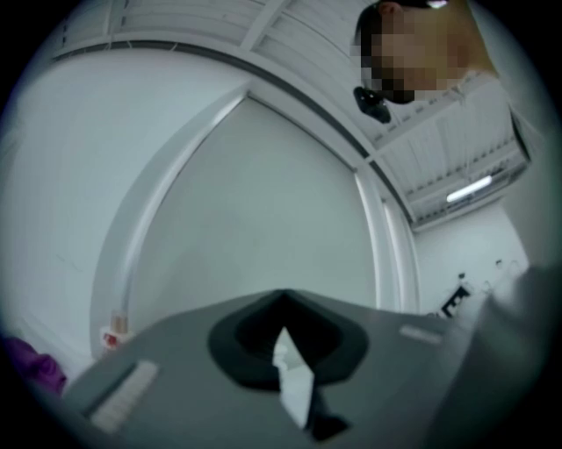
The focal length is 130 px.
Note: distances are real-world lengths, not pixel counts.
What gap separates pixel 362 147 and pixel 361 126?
27.3 cm

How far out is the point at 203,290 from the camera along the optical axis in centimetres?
34.8

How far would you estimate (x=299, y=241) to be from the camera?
0.624 m

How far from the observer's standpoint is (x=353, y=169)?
1546 millimetres

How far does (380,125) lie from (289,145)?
140.3 centimetres

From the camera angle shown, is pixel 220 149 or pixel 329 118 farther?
pixel 329 118

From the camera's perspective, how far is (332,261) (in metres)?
0.702

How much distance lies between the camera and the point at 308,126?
3.748ft

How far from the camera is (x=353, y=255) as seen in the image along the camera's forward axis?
84.9 cm

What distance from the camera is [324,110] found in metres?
1.127

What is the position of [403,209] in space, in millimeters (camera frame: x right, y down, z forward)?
(2894, -369, 2493)

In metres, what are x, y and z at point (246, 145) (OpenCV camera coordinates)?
(-0.199, -0.445, 0.661)

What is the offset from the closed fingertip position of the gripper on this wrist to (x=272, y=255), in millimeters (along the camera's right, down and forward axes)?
(-45, 72, 411)

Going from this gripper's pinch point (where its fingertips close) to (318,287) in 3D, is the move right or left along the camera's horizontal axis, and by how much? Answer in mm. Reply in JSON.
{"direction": "right", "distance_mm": 166}

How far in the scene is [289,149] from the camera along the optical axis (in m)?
0.877

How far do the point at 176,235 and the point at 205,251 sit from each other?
4.37 inches

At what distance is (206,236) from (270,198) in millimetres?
327

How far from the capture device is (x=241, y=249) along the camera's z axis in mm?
463

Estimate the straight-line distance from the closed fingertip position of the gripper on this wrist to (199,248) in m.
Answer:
0.391

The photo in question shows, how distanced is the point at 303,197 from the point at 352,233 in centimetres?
50.7

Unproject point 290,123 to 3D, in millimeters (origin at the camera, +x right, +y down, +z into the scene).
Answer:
(78, -966, 1076)

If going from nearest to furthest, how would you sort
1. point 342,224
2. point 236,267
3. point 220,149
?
point 236,267
point 220,149
point 342,224

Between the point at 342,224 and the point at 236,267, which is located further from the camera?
the point at 342,224

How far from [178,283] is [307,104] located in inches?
66.76

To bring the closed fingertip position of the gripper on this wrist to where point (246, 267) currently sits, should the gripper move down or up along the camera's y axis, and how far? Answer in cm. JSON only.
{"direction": "down", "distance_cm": 9.8}

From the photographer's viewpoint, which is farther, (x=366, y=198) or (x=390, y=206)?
(x=390, y=206)

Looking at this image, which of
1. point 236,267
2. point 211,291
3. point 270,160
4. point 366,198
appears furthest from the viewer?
point 366,198
